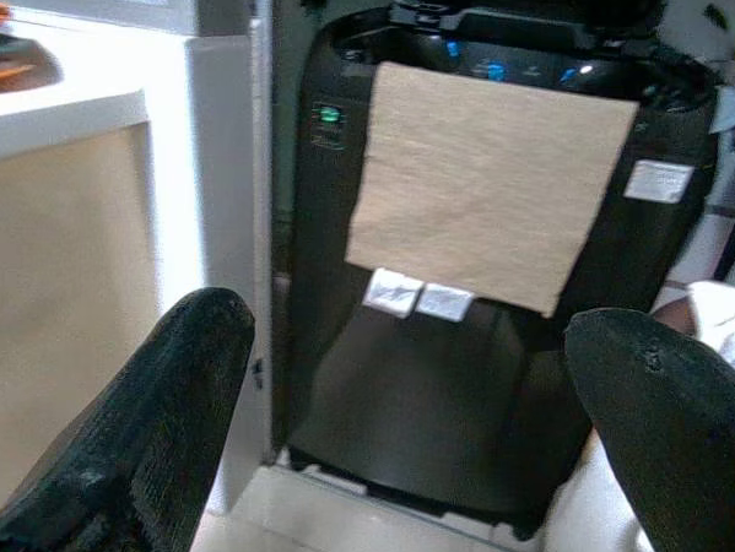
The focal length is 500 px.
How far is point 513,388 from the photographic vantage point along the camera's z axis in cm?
71.3

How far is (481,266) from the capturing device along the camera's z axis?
62.8 cm

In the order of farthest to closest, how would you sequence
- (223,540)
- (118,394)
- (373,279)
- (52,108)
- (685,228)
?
(223,540), (373,279), (685,228), (52,108), (118,394)

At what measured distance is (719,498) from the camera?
0.214ft

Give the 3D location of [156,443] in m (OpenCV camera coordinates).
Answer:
(-0.027, 0.021, 0.063)

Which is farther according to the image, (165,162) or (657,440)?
(165,162)

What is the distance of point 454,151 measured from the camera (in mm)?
584

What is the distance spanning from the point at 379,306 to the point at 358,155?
8.44 inches

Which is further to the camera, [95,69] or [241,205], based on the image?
[241,205]

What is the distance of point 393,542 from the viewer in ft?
2.91

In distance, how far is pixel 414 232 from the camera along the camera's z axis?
0.64 metres

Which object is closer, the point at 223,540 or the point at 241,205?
the point at 241,205

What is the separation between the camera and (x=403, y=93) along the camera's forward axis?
58.4 centimetres

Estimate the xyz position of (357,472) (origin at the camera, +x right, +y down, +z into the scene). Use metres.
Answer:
(-0.018, 0.368, 0.928)

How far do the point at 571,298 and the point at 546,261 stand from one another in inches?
2.34

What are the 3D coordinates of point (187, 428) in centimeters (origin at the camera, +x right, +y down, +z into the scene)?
(-2.6, 2.2, 7.1)

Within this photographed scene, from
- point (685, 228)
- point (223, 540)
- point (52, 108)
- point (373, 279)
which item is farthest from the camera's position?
point (223, 540)

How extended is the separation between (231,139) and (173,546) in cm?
58.0

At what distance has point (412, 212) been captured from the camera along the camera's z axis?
630 millimetres

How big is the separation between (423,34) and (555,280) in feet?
1.14

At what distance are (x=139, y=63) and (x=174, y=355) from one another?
0.56 m

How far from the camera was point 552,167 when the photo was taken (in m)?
0.56

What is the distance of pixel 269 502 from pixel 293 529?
0.07 meters
